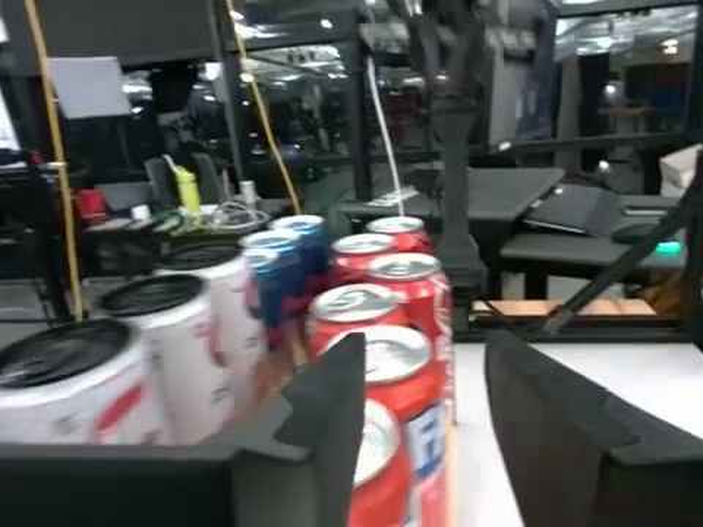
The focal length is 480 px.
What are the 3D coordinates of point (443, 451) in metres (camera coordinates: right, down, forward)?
(0.045, 0.093, 0.229)

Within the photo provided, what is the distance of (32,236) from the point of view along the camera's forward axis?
2.533 meters

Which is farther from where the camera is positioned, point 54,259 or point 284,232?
point 54,259

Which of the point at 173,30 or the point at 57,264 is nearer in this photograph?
the point at 57,264

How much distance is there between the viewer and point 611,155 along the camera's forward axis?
11.193 ft

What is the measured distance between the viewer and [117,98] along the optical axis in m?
3.084

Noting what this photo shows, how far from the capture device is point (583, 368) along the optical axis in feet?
2.161

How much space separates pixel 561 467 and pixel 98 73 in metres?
3.561

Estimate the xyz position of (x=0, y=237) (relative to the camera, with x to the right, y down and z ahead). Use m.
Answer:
(-1.902, -0.139, 2.669)

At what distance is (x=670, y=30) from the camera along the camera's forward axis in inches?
133.23

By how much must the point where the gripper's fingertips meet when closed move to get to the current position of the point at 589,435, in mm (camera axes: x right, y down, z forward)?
(15, 2, -49)

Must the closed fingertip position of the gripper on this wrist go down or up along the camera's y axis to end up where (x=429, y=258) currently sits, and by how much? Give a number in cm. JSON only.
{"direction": "up", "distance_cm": 2.4}

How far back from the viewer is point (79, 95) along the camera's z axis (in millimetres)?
2971

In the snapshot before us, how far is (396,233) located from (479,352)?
0.379 meters

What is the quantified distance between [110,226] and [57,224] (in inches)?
11.36

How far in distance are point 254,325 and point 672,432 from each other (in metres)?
0.269

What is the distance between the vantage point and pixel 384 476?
0.515 feet

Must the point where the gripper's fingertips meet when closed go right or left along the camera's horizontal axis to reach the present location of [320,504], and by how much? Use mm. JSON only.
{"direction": "left", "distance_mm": 21}

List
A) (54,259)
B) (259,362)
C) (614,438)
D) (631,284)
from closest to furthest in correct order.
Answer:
1. (614,438)
2. (259,362)
3. (631,284)
4. (54,259)

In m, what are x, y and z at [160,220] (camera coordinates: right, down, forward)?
(-0.987, -0.224, 2.516)

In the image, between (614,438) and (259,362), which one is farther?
(259,362)

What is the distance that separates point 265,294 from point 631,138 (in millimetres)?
3713

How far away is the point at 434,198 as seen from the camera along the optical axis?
3.930 ft

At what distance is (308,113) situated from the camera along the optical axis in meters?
3.367

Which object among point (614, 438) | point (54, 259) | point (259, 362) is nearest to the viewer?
point (614, 438)

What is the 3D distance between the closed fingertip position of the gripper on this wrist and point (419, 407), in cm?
11.0

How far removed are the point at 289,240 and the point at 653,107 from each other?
410.0cm
